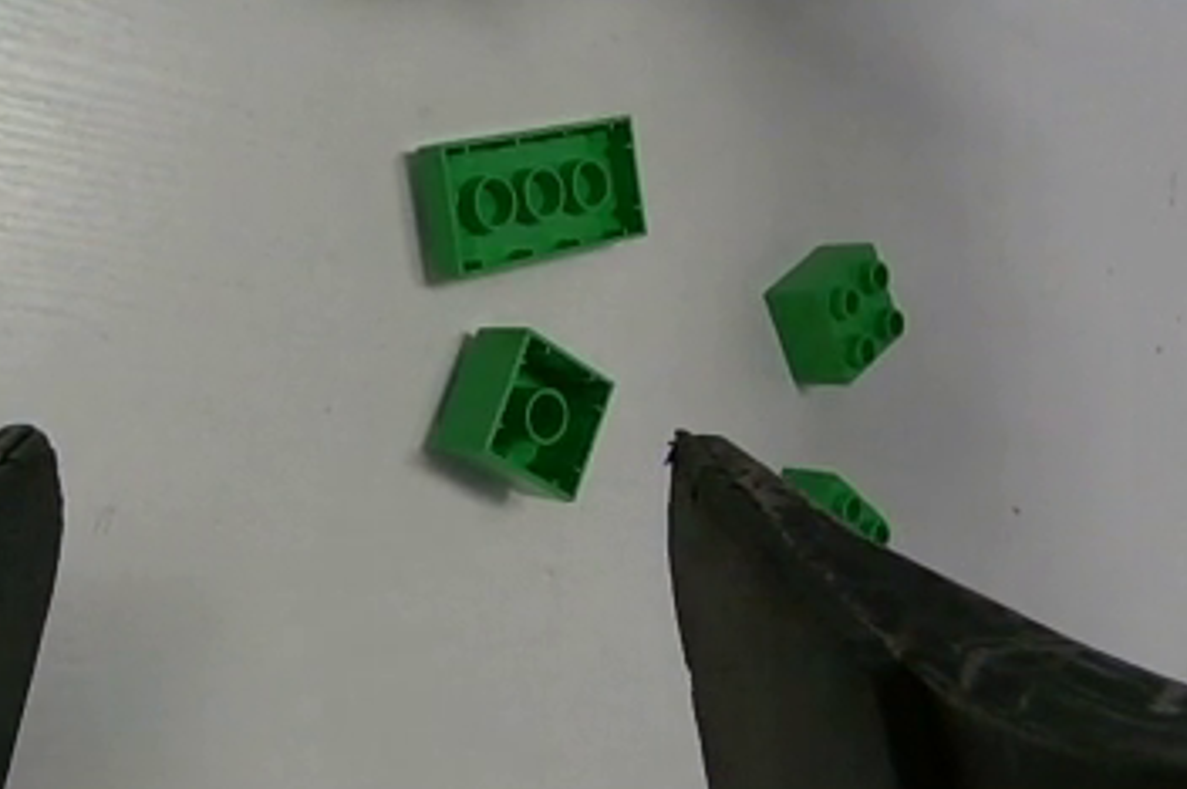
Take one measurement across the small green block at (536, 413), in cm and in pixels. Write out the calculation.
Actual span ~ 3.8 cm
Opposite edges: (450, 381), (595, 435)
Apparent span = sqrt((595 - 450)**2 + (435 - 381)**2) = 155 px
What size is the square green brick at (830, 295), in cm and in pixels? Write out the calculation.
Actual span ~ 4.0 cm
Opposite edges: (814, 250), (859, 377)
Apparent span = sqrt((859 - 814)**2 + (377 - 250)**2) = 135 px
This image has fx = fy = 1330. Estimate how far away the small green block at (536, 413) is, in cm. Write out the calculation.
Distance = focal length * actual span / apparent span = 1330 * 3.8 / 155 = 32.6 cm
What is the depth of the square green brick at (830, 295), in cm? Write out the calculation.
Distance = focal length * actual span / apparent span = 1330 * 4.0 / 135 = 39.4 cm
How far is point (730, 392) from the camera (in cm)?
38.4
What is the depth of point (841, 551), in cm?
10.6
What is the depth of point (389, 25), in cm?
31.2
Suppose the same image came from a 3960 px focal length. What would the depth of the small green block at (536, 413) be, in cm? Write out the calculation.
Distance = focal length * actual span / apparent span = 3960 * 3.8 / 155 = 97.1 cm
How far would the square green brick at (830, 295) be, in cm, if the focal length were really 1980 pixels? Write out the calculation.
Distance = focal length * actual span / apparent span = 1980 * 4.0 / 135 = 58.7 cm
